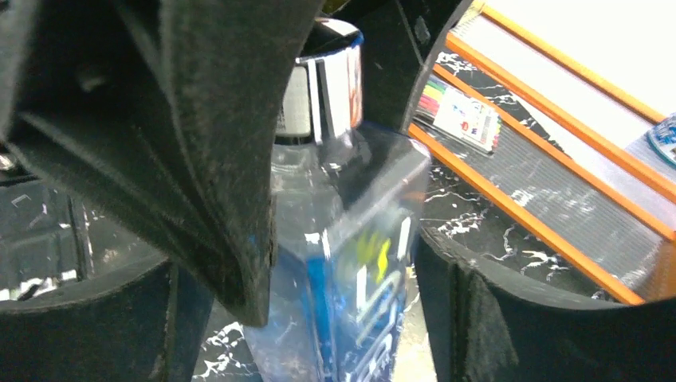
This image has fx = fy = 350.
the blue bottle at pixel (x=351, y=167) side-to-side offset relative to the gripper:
Right 1.1 cm
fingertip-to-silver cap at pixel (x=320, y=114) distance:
7.1 cm
